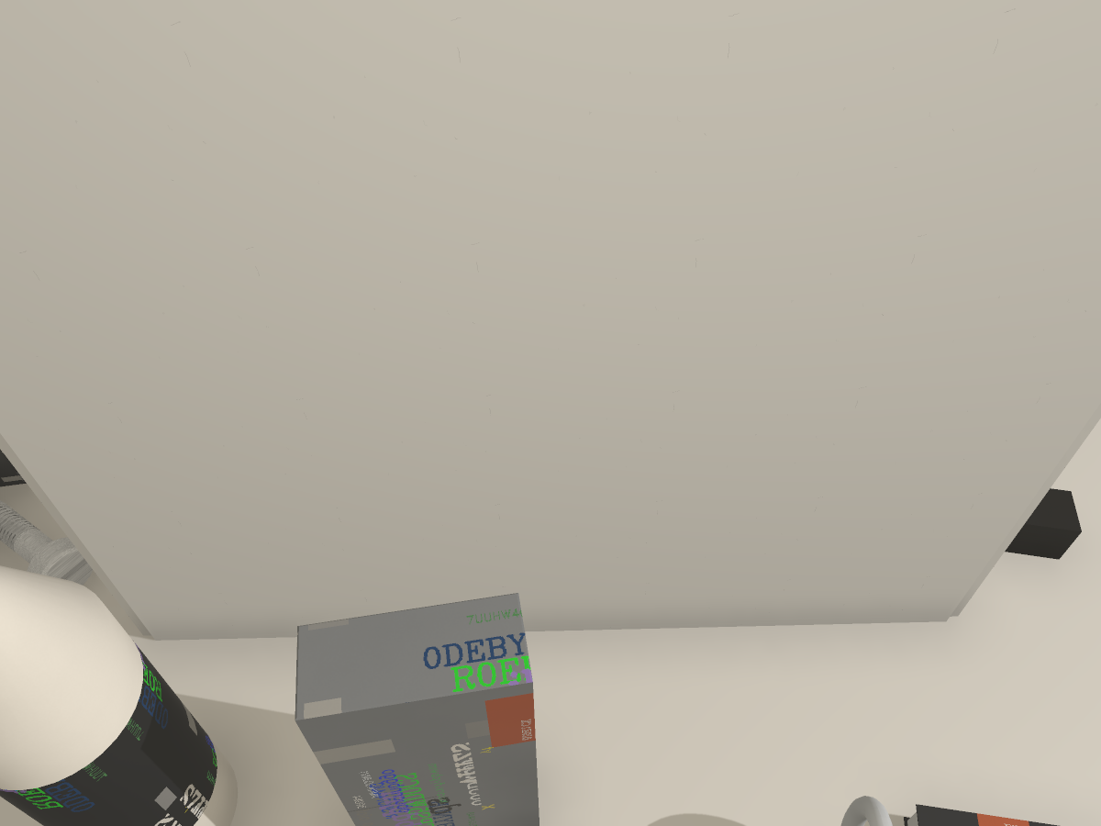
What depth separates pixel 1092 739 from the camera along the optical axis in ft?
1.671

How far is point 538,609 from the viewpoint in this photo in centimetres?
53.5

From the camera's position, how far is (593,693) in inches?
20.83

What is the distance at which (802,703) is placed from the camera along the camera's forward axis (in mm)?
524

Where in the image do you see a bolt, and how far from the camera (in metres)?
(42, 549), 0.554 metres

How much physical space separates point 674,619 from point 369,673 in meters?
0.260

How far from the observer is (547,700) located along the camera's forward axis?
20.72 inches

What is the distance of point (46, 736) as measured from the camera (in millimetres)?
328

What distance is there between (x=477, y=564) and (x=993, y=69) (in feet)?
1.132

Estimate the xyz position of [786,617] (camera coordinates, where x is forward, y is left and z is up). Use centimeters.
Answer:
(55.0, -15.0, -12.9)

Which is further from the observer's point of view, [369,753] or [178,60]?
[369,753]

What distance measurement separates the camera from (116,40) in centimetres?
26.4

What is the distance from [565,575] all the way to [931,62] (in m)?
0.329

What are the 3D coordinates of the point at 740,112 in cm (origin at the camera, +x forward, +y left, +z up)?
(28.6, -6.3, 9.9)

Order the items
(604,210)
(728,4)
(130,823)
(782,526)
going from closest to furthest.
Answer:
(728,4)
(604,210)
(130,823)
(782,526)

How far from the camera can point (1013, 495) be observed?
45.5 cm

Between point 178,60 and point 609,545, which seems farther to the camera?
point 609,545

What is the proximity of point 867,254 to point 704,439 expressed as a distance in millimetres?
120
